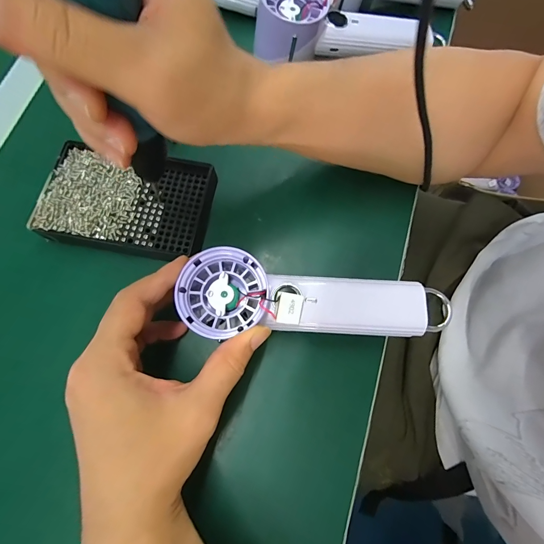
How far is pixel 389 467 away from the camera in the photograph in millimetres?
383

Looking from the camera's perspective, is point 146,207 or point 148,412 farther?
point 146,207

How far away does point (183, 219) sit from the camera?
0.272 m

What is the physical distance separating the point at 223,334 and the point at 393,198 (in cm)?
20.6

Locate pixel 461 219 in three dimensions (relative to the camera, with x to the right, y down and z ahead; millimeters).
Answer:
(263, -73, 438)

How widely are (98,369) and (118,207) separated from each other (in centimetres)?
15.6

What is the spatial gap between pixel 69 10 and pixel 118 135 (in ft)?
0.170

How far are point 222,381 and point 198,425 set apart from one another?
1.02 inches

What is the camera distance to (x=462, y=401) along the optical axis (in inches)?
12.74

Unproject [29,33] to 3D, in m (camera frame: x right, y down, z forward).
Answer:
(-0.082, -0.080, 0.106)

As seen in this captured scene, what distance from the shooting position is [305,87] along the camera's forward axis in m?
0.183

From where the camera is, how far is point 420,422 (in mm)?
383

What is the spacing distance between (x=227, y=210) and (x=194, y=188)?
54 mm

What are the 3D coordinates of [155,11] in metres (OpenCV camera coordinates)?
(-0.046, -0.103, 0.125)

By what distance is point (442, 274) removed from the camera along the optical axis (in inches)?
16.24

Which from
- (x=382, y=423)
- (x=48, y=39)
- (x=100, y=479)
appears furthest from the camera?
(x=382, y=423)

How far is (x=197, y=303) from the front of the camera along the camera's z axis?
218 millimetres

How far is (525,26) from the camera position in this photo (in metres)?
0.906

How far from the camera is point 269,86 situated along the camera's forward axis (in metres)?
0.171

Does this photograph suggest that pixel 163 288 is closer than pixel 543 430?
Yes

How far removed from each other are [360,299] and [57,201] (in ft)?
0.846

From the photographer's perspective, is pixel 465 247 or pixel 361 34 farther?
pixel 465 247

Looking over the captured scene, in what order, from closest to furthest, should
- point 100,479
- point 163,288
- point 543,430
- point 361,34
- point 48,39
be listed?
point 48,39 < point 100,479 < point 163,288 < point 543,430 < point 361,34
